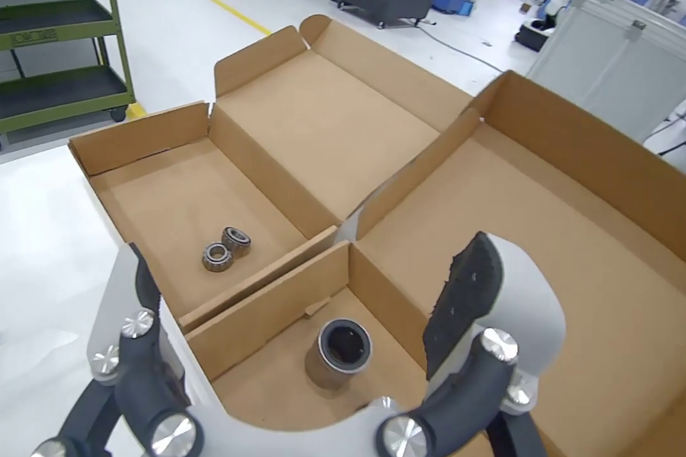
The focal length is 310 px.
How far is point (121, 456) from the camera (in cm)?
25.6
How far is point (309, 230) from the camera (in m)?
0.418
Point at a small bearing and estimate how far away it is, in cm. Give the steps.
Location: (234, 240)
Opposite edges: (223, 229), (247, 253)
Size in the image = sqrt((247 - 223)^2 + (253 - 229)^2) = 34 px
Actual size ≈ 4.2 cm
Distance from the camera = focal length * actual size / size in the image = 310 * 4.2 / 34 = 38.3 cm
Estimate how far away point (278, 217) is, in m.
0.445
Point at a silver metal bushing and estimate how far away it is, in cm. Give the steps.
Location: (326, 367)
Opposite edges: (315, 341), (362, 369)
Size in the image = sqrt((362 - 315)^2 + (369 - 341)^2) = 55 px
Actual size ≈ 4.8 cm
Distance from the camera = focal length * actual size / size in the image = 310 * 4.8 / 55 = 27.1 cm
